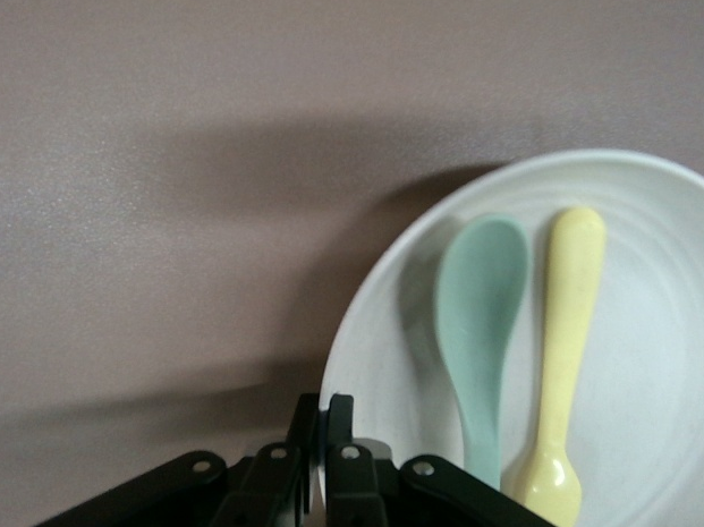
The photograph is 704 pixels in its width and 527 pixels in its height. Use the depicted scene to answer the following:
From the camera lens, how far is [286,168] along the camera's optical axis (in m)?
0.15

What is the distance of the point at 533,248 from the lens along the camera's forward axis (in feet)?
0.56

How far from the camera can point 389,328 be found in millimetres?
166

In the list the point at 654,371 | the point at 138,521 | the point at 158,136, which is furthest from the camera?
the point at 654,371

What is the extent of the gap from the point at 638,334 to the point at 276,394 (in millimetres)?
159

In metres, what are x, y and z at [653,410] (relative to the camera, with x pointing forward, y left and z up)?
(0.199, -0.139, -0.068)

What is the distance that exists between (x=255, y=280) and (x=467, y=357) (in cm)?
8.4

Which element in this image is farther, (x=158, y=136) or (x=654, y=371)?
(x=654, y=371)

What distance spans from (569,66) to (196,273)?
0.529 feet

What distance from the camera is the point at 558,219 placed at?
6.73 inches

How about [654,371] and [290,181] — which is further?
[654,371]

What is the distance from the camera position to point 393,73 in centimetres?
15.7

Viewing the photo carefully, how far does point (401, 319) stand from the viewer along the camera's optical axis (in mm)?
167

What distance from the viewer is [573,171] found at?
6.36 inches

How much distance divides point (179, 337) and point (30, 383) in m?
0.05

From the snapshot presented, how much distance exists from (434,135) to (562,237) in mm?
64

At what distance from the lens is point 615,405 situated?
0.20m

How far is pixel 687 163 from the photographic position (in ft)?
0.62

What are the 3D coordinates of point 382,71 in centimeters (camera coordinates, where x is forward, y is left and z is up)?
(15.6, -1.1, 6.8)

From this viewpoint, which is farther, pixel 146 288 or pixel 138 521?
pixel 146 288

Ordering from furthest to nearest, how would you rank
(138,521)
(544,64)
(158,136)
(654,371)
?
(654,371)
(544,64)
(158,136)
(138,521)

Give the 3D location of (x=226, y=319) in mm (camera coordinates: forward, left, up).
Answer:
(159, 45, -20)

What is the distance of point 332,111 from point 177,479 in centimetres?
12.2
